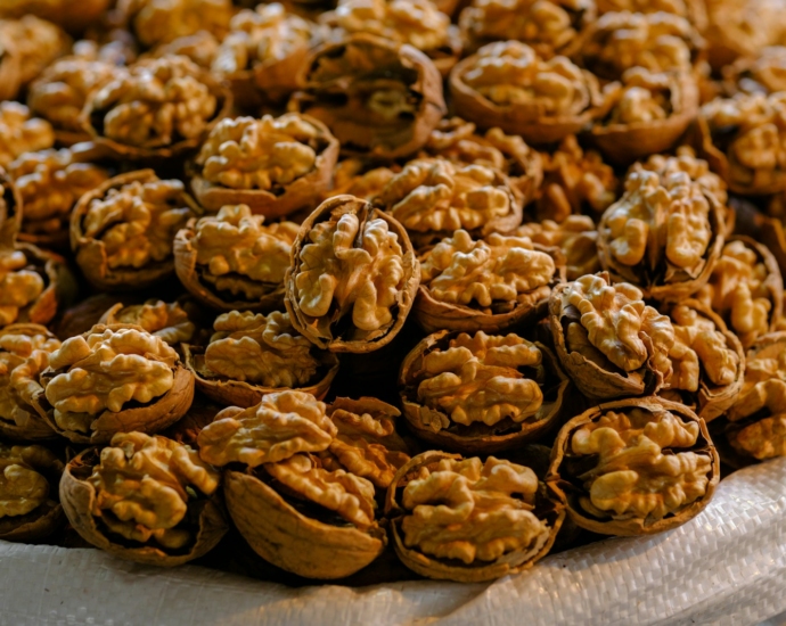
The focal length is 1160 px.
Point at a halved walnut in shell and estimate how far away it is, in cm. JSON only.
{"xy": [305, 478], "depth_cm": 25.3}
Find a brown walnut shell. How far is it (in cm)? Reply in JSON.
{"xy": [453, 565], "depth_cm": 25.5}
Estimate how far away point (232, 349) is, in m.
0.28
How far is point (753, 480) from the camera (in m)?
0.29
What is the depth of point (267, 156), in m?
0.31
